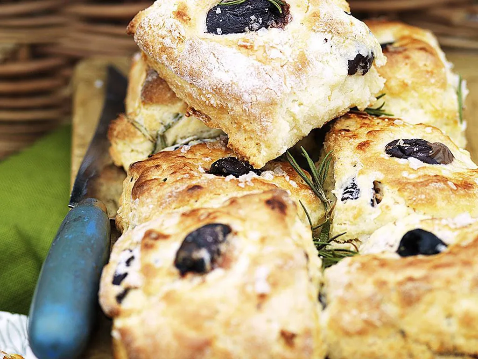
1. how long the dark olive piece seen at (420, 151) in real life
0.024 m
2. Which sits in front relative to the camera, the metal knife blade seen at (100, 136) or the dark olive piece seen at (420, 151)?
the dark olive piece
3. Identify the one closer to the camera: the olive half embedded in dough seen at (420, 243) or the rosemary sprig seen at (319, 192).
the olive half embedded in dough
